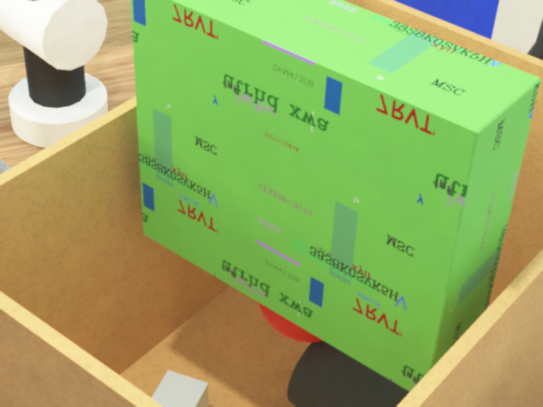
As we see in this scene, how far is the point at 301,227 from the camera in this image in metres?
0.55

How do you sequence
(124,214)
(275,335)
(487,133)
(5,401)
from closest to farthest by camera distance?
(487,133) < (5,401) < (124,214) < (275,335)

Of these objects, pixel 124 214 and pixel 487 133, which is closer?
pixel 487 133

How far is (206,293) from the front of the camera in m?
0.79

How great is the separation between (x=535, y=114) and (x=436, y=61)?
228 mm

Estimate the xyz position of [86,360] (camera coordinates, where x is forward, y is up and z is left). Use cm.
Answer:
(46.0, -7.0, 8.3)

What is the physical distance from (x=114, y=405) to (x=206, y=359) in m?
0.30

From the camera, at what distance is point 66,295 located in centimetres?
64.4

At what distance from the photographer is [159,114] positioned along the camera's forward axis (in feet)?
1.90

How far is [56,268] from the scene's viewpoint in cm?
62.3

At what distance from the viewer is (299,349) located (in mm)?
763

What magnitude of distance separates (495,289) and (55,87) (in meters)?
0.42

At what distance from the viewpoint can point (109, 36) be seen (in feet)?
8.69

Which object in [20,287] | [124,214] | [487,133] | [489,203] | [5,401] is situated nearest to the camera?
[487,133]

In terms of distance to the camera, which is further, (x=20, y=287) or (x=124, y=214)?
(x=124, y=214)

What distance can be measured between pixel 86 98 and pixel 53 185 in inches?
14.69

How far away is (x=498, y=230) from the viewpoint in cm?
52.5

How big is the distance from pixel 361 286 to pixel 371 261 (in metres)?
0.02

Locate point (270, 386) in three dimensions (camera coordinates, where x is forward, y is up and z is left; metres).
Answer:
(0.735, -0.130, 0.001)

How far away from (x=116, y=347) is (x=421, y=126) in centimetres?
33.8

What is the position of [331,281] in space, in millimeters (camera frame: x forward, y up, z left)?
(553, -42, -32)

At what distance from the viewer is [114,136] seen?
0.61m
